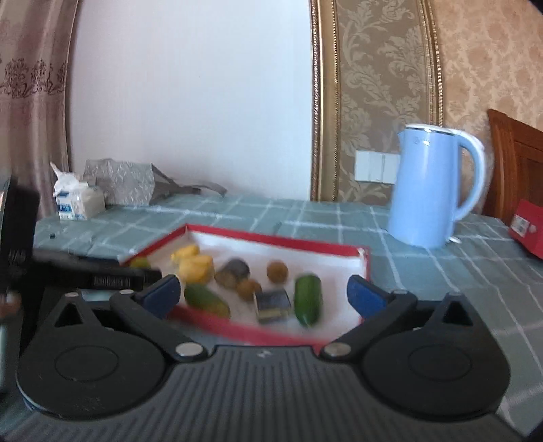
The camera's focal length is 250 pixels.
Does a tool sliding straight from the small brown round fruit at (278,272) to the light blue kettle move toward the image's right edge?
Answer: Yes.
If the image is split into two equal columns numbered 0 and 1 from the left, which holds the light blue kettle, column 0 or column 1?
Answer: Column 1.
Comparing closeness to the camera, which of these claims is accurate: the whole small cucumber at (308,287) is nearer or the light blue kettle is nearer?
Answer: The whole small cucumber is nearer.
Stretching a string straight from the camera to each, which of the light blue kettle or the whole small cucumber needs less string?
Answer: The whole small cucumber.
